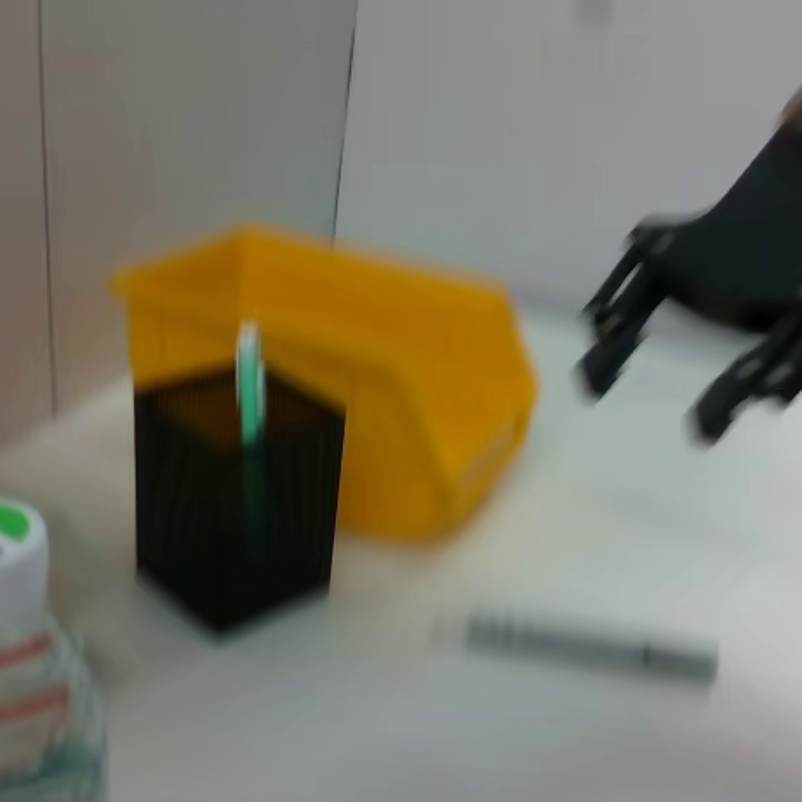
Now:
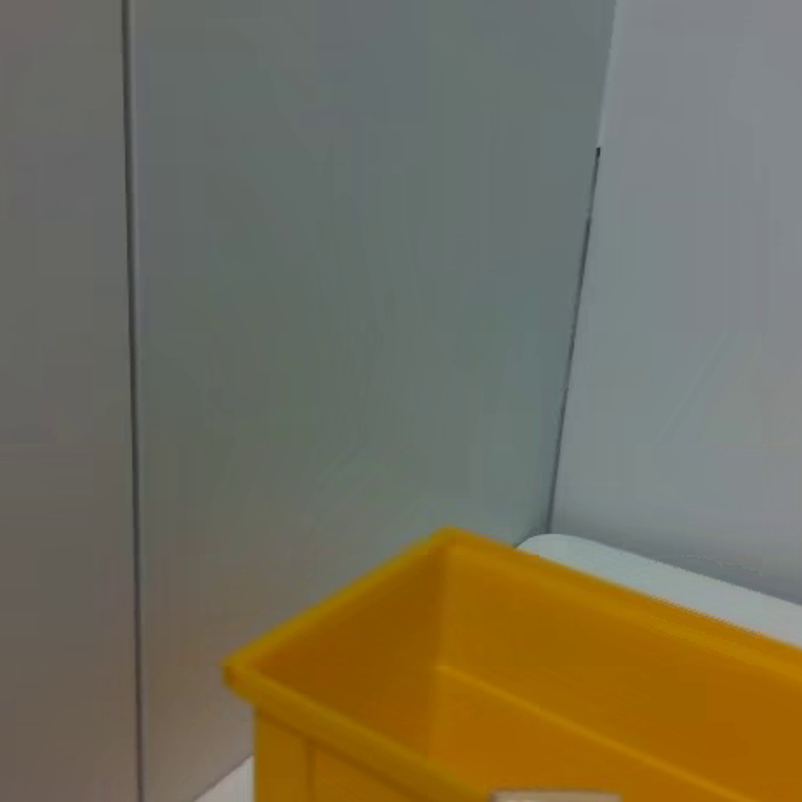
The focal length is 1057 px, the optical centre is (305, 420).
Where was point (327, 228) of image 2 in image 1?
[159, 30]
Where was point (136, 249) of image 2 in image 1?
[43, 31]
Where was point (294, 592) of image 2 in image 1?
hidden
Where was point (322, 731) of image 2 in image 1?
[165, 309]
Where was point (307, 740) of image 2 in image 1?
[156, 318]
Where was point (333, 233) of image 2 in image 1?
[162, 34]
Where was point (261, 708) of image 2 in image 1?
[130, 303]
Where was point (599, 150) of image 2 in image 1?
out of view
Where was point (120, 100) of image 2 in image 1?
out of view
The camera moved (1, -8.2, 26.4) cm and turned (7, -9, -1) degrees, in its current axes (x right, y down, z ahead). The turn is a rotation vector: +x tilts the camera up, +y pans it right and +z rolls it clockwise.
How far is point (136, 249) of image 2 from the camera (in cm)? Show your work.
Same point in image 1: (43, 31)
Lens distortion: small
With the camera's turn undone = (43, 31) rotated by (-7, 9, 1) degrees = (226, 177)
Disparity in x = 226 - 136 = 90 px
Pixels from centre = 226 - 305 = -79 px
Depth = (focal length * move right - pixels from centre * move ahead) / disparity = (1057 * 1 - (-79) * 26.4) / 90 = (1057 - (-2085.6)) / 90 = 3142.6 / 90 = 34.9 cm
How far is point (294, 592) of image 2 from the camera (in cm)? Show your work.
Same point in image 1: hidden, so can't triangulate
Depth ≈ 47.9 cm
